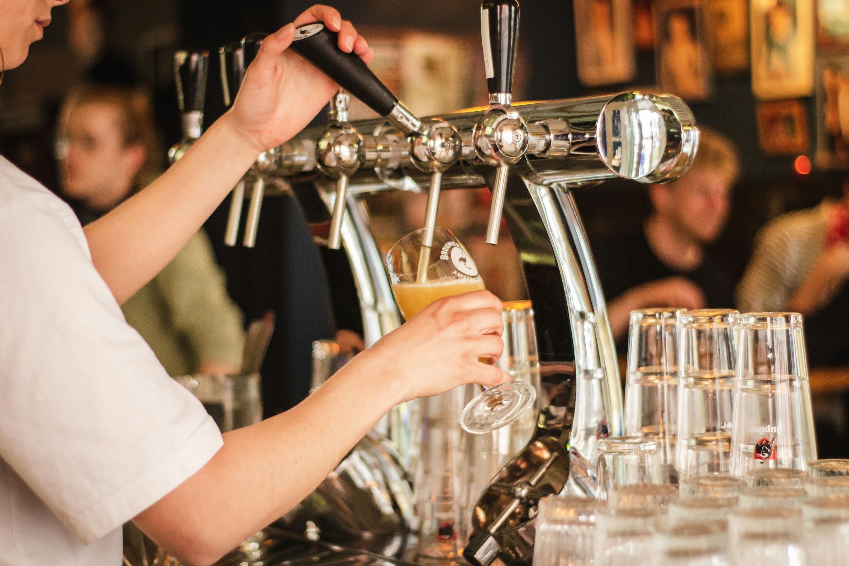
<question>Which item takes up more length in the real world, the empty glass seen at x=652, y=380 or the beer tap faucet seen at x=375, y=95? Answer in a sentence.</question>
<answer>Between the beer tap faucet seen at x=375, y=95 and the empty glass seen at x=652, y=380, the bigger item is the beer tap faucet.</answer>
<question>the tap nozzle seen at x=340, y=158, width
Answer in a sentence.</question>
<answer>The breadth of the tap nozzle seen at x=340, y=158 is about 0.04 m.</answer>
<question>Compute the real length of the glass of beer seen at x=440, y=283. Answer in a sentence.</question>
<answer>The overall length of the glass of beer seen at x=440, y=283 works out to 0.19 m.</answer>
